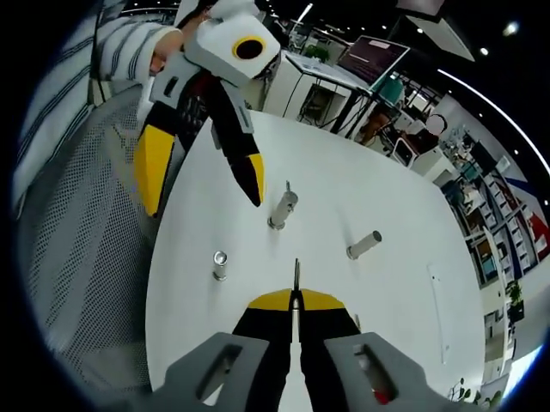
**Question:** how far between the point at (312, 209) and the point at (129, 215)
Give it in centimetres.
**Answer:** 29.1 centimetres

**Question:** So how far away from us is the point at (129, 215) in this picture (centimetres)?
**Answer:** 17.6 centimetres

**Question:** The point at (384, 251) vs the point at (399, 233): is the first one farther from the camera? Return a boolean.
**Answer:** false

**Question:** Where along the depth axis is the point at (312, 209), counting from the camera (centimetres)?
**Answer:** 31.5 centimetres

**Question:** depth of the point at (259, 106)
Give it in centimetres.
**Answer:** 208.1 centimetres

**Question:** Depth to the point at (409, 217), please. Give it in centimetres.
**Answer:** 43.3 centimetres

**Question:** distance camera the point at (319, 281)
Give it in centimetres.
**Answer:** 24.1 centimetres

